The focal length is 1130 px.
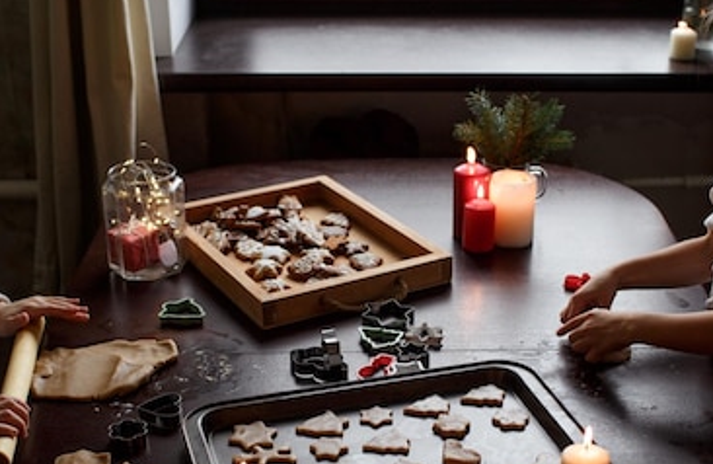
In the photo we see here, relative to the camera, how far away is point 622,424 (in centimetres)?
141

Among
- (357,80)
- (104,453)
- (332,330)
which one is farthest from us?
(357,80)

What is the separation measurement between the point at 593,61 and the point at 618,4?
1.32ft

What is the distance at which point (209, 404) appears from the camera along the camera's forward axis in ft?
4.72

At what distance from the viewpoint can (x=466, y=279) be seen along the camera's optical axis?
179 cm

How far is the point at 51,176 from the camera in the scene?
2.37 metres

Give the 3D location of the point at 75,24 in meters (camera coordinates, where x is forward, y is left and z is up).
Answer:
(2.25, 0.55, 0.41)

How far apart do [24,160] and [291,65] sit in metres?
0.65

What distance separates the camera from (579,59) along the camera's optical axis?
2464mm

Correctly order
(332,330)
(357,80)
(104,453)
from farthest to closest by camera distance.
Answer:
(357,80)
(332,330)
(104,453)

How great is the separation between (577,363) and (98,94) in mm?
1150

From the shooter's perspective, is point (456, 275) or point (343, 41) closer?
point (456, 275)

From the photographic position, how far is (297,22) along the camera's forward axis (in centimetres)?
279

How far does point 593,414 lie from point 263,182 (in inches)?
36.3

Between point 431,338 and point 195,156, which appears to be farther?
point 195,156

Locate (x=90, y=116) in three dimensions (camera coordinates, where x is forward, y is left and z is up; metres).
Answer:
(2.26, 0.53, 0.23)

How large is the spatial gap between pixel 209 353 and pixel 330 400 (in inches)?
8.6

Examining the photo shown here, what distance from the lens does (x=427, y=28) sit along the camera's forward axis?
2.73 m

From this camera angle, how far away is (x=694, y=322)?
5.01 feet

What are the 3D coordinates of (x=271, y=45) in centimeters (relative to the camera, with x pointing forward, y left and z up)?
(259, 19, 42)

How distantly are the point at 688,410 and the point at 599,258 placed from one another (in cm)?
44

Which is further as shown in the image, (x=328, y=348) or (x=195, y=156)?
(x=195, y=156)

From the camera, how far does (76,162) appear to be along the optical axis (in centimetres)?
232
